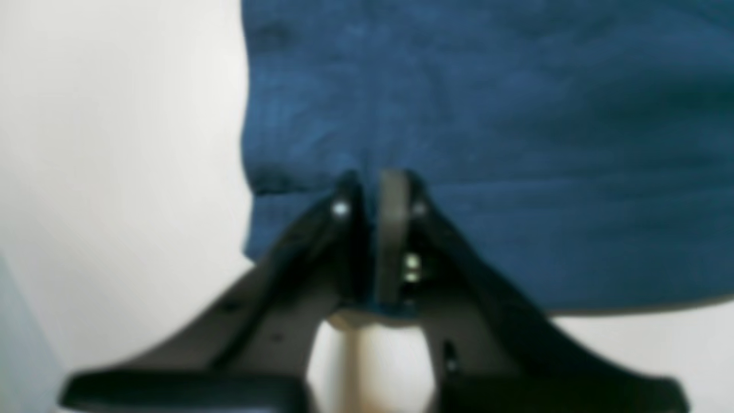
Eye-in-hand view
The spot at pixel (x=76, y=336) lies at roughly 15 centimetres from the camera.
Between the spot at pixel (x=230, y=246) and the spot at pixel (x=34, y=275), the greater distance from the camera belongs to the spot at pixel (x=34, y=275).
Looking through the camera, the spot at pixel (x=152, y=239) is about 14 centimetres away.
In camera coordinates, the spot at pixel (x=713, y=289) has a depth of 10 centimetres.
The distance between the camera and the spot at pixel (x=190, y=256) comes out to 14 centimetres.
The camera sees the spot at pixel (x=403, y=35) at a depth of 13 centimetres.
